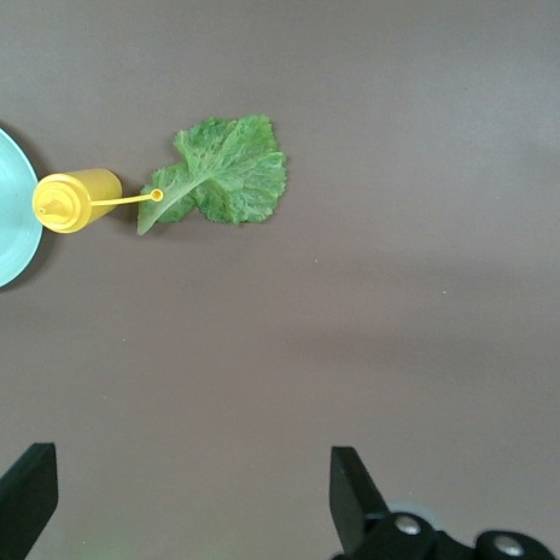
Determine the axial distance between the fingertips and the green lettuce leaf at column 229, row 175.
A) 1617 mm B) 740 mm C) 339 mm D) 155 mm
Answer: C) 339 mm
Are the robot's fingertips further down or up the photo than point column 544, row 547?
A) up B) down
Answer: A) up
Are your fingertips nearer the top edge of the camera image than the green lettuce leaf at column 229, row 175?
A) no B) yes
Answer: A) no
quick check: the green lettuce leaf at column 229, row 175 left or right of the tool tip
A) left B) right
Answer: B) right
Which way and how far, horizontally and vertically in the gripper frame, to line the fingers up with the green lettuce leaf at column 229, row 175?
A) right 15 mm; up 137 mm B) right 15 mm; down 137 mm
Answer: A) right 15 mm; up 137 mm
